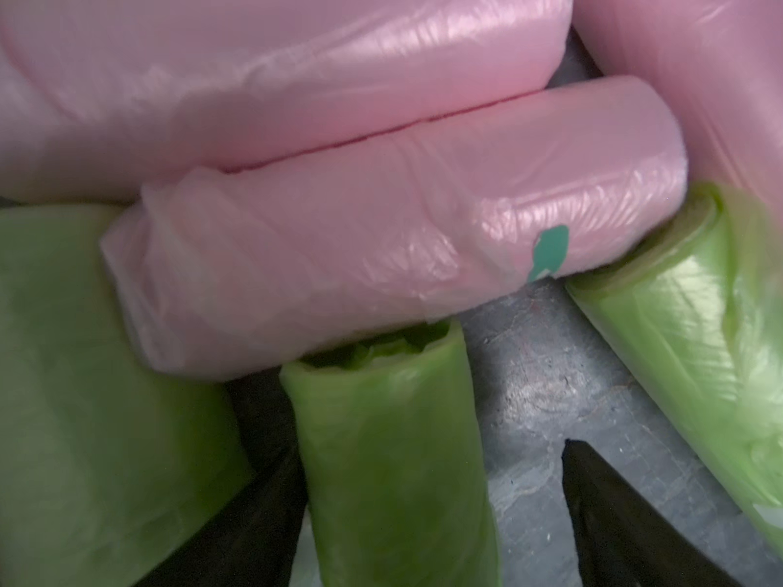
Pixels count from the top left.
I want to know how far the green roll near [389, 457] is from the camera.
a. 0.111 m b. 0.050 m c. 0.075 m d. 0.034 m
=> c. 0.075 m
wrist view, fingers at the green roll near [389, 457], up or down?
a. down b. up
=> b. up
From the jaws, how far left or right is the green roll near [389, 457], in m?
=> left: 0.011 m
